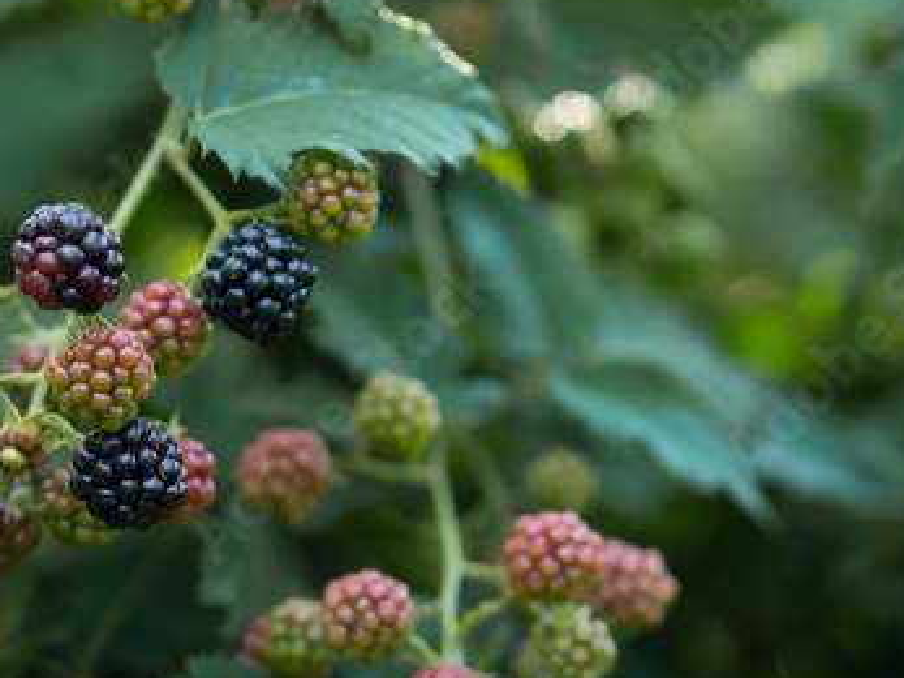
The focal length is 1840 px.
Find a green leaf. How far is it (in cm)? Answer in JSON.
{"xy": [321, 92], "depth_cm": 32.5}
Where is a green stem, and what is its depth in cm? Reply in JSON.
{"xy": [449, 551], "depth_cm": 36.4}
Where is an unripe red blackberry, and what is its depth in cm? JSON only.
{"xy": [100, 379], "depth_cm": 28.5}
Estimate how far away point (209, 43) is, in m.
0.33
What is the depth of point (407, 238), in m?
0.44
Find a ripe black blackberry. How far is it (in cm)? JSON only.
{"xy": [259, 282], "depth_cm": 30.0}
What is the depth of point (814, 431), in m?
0.48
